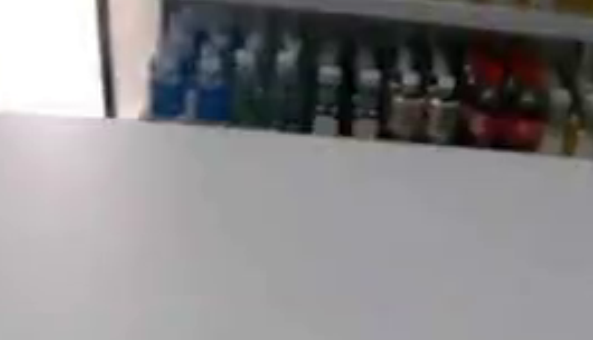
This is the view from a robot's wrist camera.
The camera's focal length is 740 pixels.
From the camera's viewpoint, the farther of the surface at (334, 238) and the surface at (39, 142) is the surface at (39, 142).
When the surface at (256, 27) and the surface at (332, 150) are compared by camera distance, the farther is the surface at (256, 27).
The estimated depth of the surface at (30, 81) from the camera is 7 feet.
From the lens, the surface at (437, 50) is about 5 feet away.
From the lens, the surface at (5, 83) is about 7 feet away.
